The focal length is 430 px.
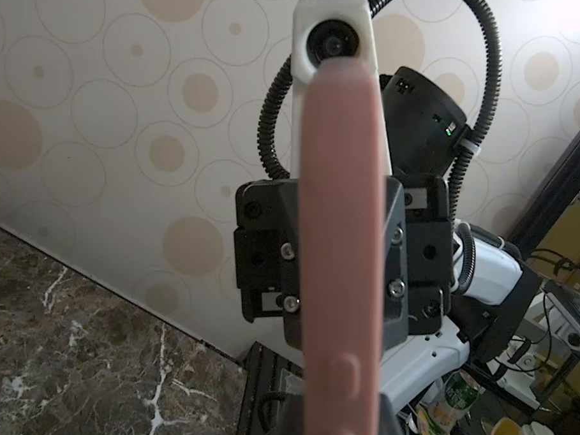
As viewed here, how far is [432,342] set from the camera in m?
0.492

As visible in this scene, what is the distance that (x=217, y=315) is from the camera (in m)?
0.818

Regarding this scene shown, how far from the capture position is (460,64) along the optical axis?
655 mm

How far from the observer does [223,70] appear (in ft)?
2.239

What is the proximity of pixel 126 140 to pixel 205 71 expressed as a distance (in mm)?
169

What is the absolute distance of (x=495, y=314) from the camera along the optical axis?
477 millimetres

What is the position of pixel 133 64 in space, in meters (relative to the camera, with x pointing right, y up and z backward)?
(-0.244, 0.229, -0.688)

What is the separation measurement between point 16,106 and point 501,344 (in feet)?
2.553

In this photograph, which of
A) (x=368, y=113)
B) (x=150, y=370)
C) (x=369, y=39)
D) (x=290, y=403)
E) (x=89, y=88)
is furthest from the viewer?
(x=89, y=88)

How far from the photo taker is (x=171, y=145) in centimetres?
72.6

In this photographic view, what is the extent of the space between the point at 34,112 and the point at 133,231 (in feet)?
0.771

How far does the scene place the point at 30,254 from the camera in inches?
27.17

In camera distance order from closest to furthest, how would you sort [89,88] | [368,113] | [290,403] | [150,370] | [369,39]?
[368,113] → [290,403] → [369,39] → [150,370] → [89,88]

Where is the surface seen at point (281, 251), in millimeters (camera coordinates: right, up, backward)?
(-3, -14, -199)

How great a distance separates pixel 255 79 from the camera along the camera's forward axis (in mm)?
684

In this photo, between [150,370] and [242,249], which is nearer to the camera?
[242,249]

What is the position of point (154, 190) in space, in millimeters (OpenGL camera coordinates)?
(-225, 46, -751)

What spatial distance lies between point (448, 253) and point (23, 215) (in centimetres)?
78.6

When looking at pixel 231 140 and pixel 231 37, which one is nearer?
pixel 231 37

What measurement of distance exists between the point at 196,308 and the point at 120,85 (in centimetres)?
38.1

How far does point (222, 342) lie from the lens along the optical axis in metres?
0.833

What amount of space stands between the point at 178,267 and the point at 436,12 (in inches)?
23.34

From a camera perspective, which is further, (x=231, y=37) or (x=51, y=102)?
(x=51, y=102)
